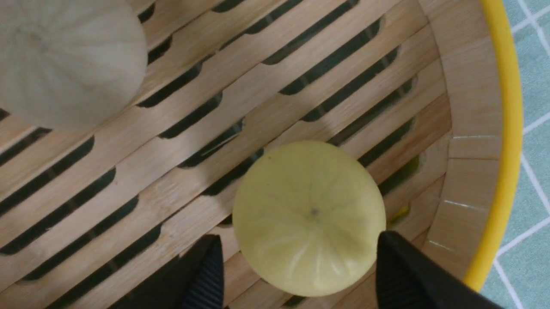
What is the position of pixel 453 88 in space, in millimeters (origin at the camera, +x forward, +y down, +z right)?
(164, -31, 71)

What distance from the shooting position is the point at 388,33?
0.561 ft

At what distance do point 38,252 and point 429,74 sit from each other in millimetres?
174

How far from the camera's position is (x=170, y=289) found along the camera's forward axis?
8.4cm

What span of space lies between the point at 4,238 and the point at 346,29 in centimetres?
15.9

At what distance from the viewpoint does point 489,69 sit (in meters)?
0.147

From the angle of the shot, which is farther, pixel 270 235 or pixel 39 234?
pixel 39 234

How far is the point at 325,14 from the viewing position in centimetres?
16.4

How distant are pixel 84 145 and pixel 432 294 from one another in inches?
5.26

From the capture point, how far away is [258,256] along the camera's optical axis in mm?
130

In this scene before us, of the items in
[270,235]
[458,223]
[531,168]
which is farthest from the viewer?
[531,168]

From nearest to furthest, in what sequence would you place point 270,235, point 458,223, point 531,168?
1. point 270,235
2. point 458,223
3. point 531,168

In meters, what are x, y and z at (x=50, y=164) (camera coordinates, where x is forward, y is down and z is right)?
(0.150, 0.001, -0.089)

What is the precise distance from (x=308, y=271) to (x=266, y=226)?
0.020 meters

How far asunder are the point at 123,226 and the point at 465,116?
144 millimetres

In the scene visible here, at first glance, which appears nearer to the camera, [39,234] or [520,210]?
[39,234]

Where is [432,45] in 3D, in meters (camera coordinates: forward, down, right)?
(0.169, -0.050, 0.064)

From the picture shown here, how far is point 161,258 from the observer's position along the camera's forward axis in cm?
15.6

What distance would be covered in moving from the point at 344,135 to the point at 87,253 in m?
0.115

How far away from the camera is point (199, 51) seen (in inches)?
6.11

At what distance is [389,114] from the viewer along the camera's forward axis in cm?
17.0

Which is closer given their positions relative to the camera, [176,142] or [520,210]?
[176,142]

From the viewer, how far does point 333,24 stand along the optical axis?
0.165m
